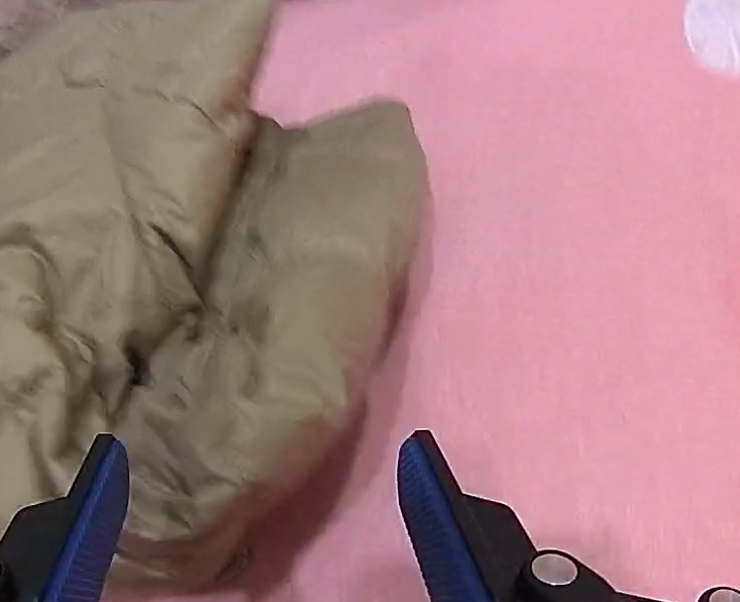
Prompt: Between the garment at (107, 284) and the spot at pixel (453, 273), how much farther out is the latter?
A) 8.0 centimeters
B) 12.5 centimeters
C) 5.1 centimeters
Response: A) 8.0 centimeters

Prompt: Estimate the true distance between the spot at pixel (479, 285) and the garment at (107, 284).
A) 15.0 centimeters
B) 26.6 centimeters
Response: A) 15.0 centimeters

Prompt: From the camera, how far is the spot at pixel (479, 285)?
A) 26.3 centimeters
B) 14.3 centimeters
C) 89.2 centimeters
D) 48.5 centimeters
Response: A) 26.3 centimeters

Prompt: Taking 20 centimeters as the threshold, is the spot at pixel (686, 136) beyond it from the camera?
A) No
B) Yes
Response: B) Yes

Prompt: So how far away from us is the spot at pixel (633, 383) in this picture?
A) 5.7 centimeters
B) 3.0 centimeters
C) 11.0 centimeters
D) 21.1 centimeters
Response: D) 21.1 centimeters

